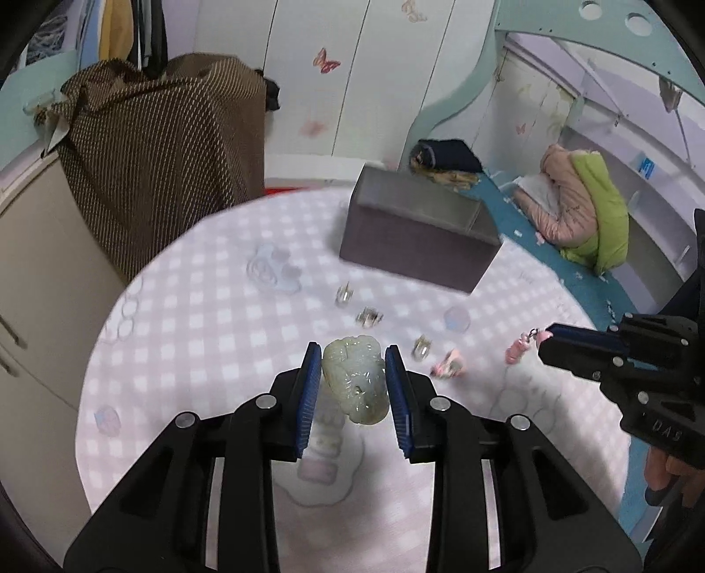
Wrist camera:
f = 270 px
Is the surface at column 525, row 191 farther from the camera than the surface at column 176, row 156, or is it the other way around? the surface at column 525, row 191
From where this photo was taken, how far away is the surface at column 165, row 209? 20.5 in
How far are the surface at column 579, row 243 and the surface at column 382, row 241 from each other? 50.0 in
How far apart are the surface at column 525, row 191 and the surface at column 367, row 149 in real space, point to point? 34.5 in
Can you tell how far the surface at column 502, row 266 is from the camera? 12.4 in
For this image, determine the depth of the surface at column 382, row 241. 9.4 in
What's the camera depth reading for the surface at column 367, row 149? 51.1 in
